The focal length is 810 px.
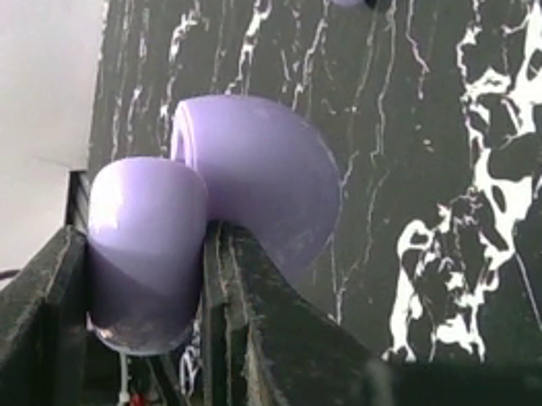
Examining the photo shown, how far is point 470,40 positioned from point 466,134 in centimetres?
3.2

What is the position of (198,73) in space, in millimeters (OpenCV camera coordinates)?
(-47, -85, 524)

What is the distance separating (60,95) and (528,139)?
66.4cm

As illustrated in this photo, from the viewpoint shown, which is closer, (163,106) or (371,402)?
(371,402)

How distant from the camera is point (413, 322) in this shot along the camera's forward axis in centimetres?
30.3

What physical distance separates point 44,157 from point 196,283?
762 millimetres

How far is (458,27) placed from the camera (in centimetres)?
28.0

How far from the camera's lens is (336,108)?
35.6 centimetres

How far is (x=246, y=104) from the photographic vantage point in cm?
15.1

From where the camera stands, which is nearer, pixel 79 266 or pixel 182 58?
pixel 79 266

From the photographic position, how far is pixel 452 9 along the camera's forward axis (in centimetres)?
28.2

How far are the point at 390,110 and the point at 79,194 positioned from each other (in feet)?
2.018

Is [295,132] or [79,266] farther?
[295,132]

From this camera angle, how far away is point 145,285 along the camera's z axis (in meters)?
0.130

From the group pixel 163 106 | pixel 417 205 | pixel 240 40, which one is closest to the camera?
pixel 417 205

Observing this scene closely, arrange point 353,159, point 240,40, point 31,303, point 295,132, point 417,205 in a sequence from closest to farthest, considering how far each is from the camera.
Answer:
point 31,303 → point 295,132 → point 417,205 → point 353,159 → point 240,40

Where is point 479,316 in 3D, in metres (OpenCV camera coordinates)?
(0.066, 0.036, 0.270)

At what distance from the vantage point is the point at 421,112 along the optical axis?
300mm

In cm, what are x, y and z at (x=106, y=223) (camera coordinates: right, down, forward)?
(-2.7, 0.3, 13.0)

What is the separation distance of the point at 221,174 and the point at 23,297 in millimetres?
52

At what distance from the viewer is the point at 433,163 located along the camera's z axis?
29.2 cm

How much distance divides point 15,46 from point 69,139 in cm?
11.7

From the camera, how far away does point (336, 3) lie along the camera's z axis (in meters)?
0.333
